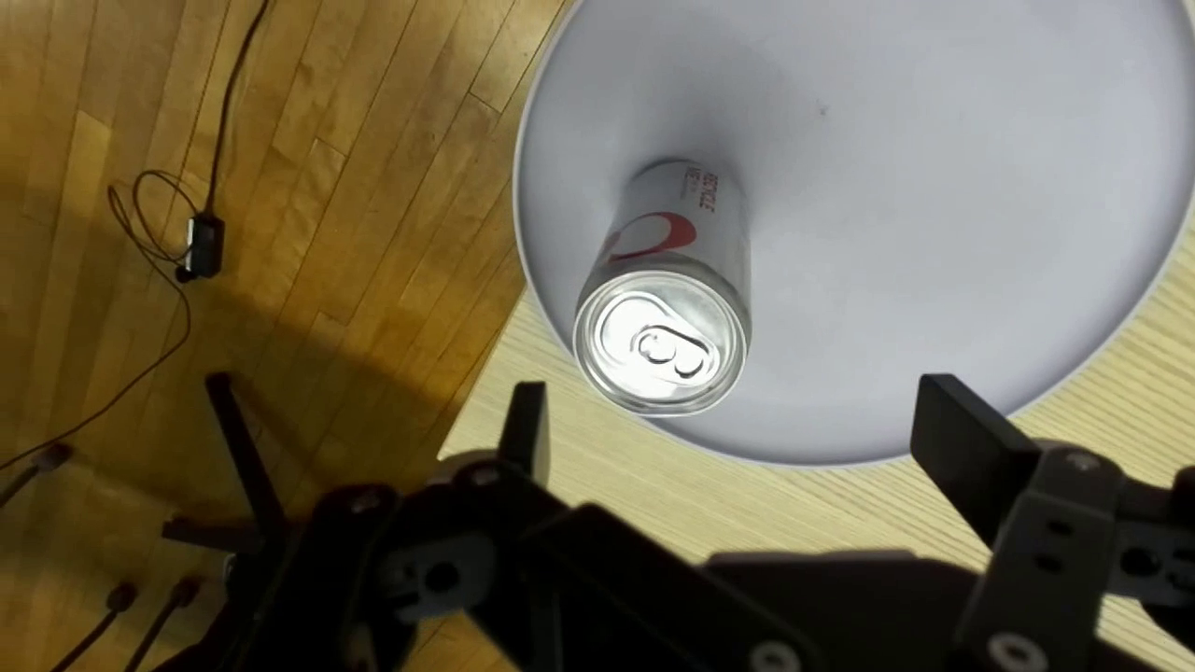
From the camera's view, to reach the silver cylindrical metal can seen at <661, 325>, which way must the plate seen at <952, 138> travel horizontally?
left

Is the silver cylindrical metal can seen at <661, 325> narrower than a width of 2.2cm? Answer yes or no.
no

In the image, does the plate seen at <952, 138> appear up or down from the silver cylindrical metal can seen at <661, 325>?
up

